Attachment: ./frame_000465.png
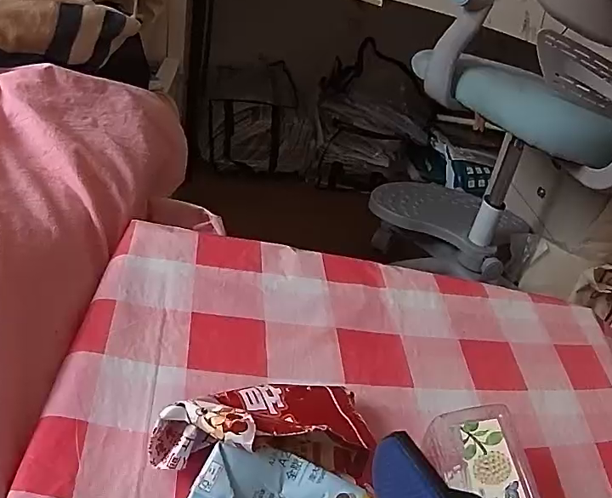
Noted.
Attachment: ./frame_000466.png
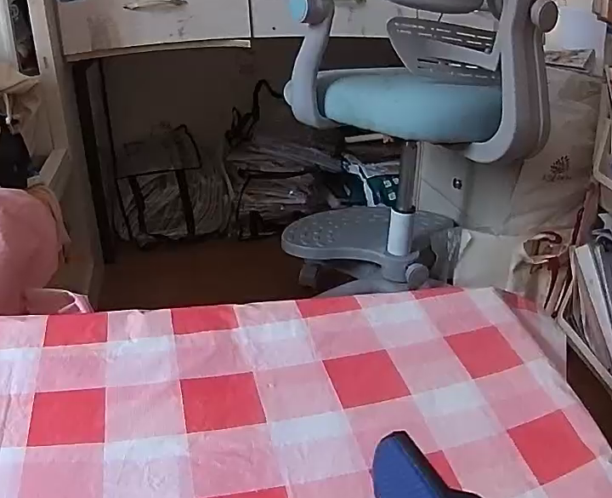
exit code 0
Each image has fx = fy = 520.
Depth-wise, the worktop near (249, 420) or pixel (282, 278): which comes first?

Closer: the worktop near (249, 420)

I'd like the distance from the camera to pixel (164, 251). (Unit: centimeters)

It's 141.8 cm away.

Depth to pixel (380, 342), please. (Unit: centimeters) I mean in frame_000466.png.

I'd say 43.2 cm.

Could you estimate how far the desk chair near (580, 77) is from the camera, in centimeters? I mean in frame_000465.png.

Roughly 71.2 cm.

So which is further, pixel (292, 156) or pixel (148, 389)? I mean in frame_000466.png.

Pixel (292, 156), I'd say.

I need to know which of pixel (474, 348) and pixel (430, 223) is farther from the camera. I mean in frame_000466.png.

Pixel (430, 223) is deeper.

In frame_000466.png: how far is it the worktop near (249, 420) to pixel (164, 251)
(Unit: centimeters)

I'd say 113.3 cm.

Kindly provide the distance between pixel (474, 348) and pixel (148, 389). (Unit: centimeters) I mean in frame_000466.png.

That's roughly 27.0 cm.

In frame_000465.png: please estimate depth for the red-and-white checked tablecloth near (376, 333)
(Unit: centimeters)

The red-and-white checked tablecloth near (376, 333) sits about 41.3 cm away.

